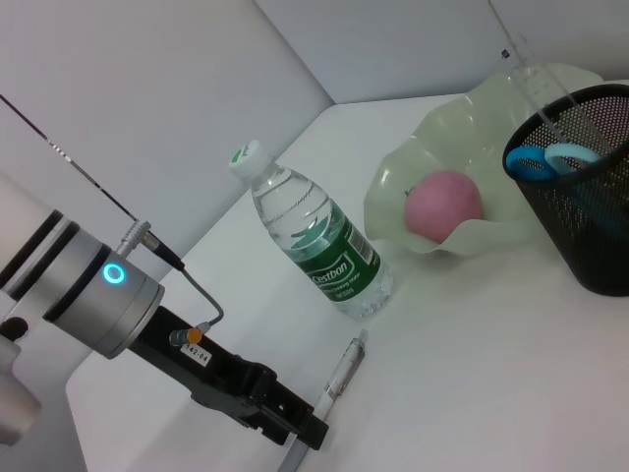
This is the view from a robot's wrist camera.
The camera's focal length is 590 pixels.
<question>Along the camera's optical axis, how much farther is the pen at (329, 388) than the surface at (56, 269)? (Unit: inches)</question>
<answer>4.5in</answer>
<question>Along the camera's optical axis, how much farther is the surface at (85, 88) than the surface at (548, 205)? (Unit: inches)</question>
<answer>19.4in</answer>
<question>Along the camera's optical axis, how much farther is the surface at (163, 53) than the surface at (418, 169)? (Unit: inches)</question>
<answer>11.5in</answer>
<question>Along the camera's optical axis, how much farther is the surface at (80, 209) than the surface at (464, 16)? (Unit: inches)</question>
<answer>9.6in</answer>
